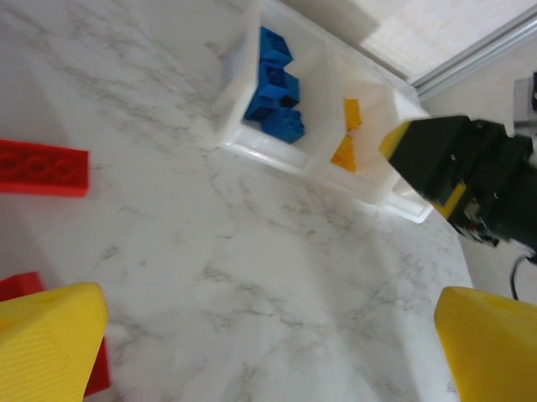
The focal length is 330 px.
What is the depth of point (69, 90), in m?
0.28
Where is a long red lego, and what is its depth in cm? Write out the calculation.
Location: (36, 169)
Edge pixels: (42, 194), (45, 145)
Size in the image = sqrt((45 - 42)^2 + (194 - 145)^2) = 49 px
Real size: about 3.4 cm
Depth = focal length * real size / size in the image = 330 * 3.4 / 49 = 22.9 cm
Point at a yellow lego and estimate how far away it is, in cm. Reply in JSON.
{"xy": [353, 119], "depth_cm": 47.7}
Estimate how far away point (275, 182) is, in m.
0.39
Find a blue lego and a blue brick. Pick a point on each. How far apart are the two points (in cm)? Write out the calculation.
Blue lego: at (284, 125), depth: about 37.0 cm
Blue brick: at (273, 87), depth: about 35.3 cm
Gap across the image: about 3.9 cm
Depth gap = 37.0 - 35.3 = 1.7 cm
Distance = sqrt(gap across the image^2 + depth gap^2) = sqrt(3.9^2 + 1.7^2) = 4.3 cm
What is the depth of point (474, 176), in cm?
21.6
